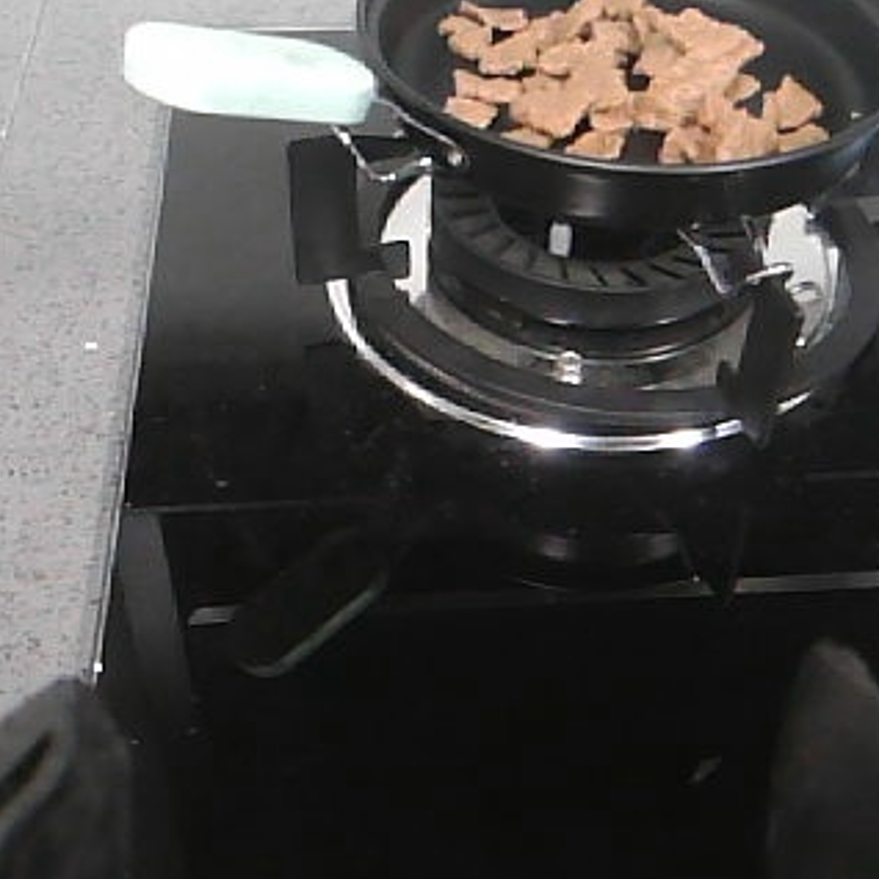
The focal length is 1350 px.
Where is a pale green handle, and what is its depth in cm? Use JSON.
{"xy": [222, 73], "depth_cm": 31.6}
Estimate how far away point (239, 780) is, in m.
0.319
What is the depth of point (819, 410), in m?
0.414
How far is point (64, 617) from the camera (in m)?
0.356
